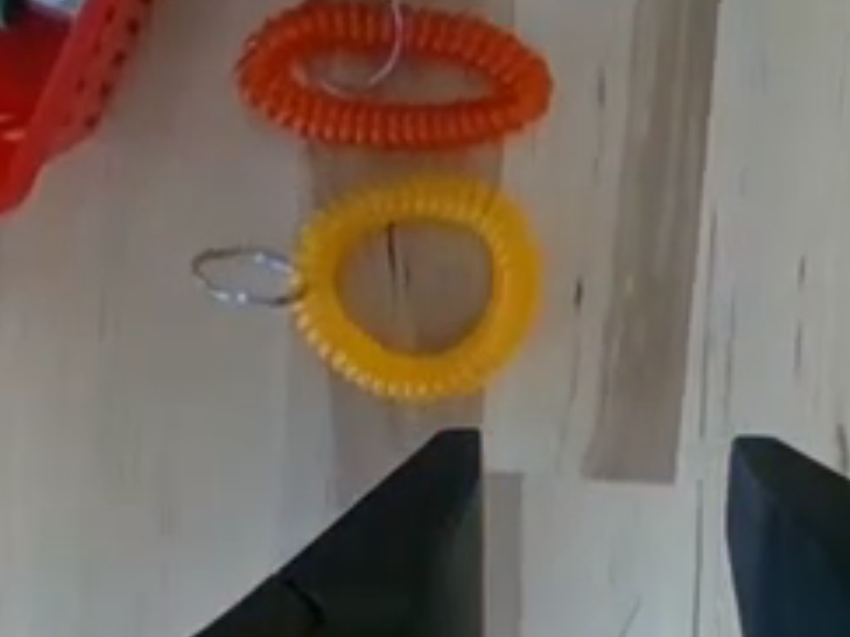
Based on the image, is the orange coil located at x=327, y=29 less than 4 cm across? Yes or no?
Yes.
Does the yellow coil located at x=435, y=197 have a width larger than 9 cm? Yes or no?
No.
To bring the yellow coil located at x=435, y=197 over to the orange coil located at x=327, y=29, does the robot need to move it down or up in the image?
Up.
